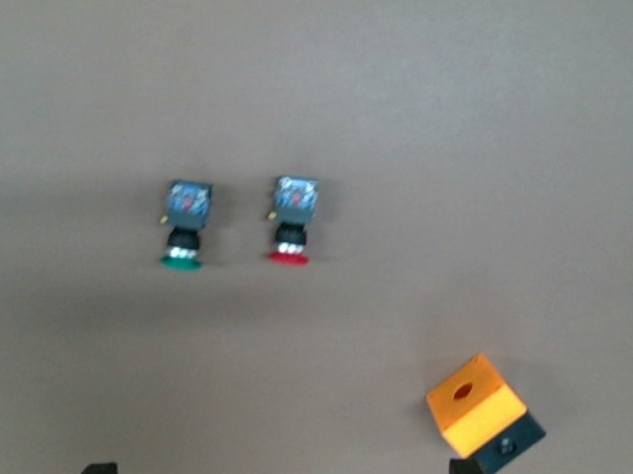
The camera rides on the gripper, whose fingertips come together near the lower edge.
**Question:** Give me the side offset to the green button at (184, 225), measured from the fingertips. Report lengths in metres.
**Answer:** left: 0.11 m

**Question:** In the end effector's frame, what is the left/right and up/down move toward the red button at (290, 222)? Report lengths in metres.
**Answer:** left: 0.01 m, up: 0.06 m

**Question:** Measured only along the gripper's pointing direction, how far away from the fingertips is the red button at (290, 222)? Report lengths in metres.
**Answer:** 0.35 m

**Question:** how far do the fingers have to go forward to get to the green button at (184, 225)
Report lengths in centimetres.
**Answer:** 34 cm

